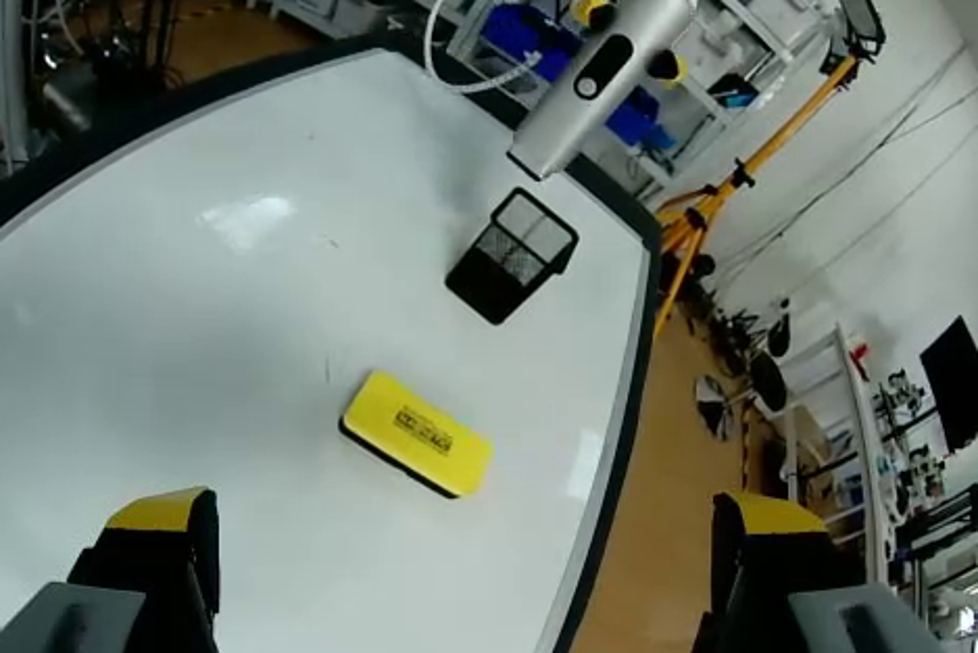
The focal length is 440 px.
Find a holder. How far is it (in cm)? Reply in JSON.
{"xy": [511, 259], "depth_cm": 38.1}
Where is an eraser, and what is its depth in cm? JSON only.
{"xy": [416, 434], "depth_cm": 30.5}
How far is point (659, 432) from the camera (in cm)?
167.6
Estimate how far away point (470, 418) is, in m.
0.36
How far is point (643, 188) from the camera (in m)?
2.24
